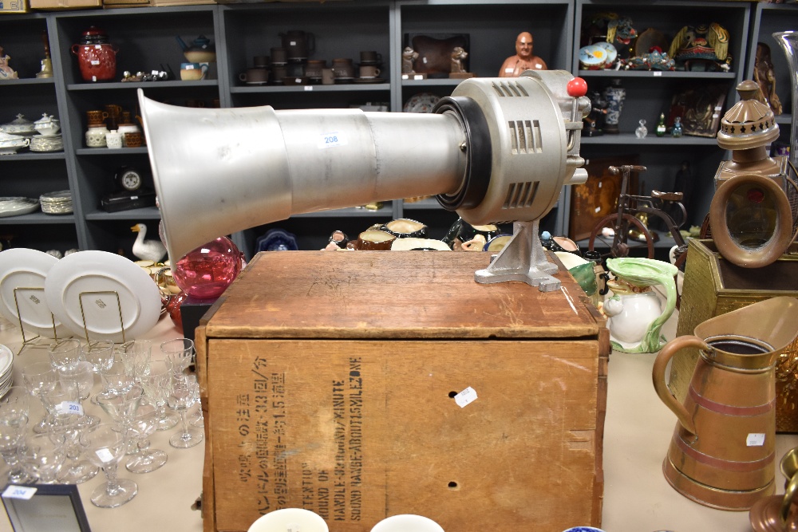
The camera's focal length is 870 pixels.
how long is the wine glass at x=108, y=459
12 cm
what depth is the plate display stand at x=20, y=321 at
164 cm
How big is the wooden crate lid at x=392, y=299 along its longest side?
52 cm
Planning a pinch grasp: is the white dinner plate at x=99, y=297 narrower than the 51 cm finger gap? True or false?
True
